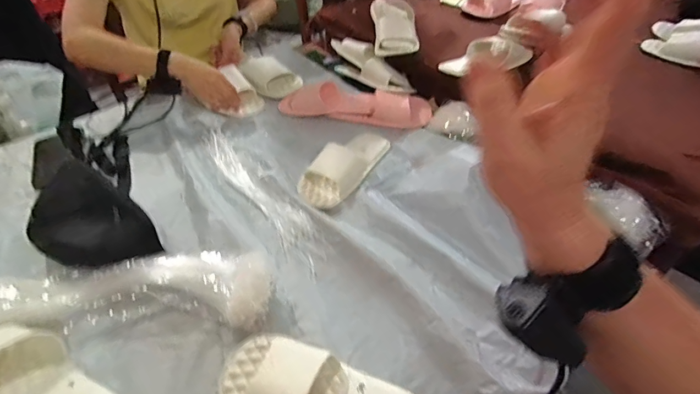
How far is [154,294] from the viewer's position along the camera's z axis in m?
0.551

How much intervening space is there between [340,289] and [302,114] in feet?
1.440

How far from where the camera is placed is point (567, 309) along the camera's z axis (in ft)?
0.860

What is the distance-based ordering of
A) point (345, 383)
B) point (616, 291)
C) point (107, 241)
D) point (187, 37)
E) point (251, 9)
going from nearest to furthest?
point (616, 291)
point (345, 383)
point (107, 241)
point (187, 37)
point (251, 9)

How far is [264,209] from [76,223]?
10.86 inches

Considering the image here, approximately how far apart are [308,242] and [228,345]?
0.618 feet

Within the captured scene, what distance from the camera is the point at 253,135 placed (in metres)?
0.839

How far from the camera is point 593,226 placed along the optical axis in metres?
0.255

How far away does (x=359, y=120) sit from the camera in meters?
0.883

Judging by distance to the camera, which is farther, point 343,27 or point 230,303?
point 343,27

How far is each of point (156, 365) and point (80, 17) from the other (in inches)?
27.39

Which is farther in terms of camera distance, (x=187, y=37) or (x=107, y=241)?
(x=187, y=37)

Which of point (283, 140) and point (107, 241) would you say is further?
point (283, 140)

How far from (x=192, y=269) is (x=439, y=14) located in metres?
0.903

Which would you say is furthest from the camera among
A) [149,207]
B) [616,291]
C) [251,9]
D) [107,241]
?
[251,9]

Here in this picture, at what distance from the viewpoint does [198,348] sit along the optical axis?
0.529 m

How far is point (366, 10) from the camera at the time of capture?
103.0cm

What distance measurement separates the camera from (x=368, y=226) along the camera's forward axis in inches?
25.90

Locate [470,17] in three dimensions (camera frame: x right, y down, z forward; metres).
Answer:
(0.320, -0.477, 1.078)

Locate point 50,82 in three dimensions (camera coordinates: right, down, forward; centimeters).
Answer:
(-84.3, -32.3, 111.0)

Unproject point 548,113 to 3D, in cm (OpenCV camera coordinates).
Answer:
(10.0, -4.2, 20.7)

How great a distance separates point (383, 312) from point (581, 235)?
13.89 inches

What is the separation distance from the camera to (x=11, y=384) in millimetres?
450
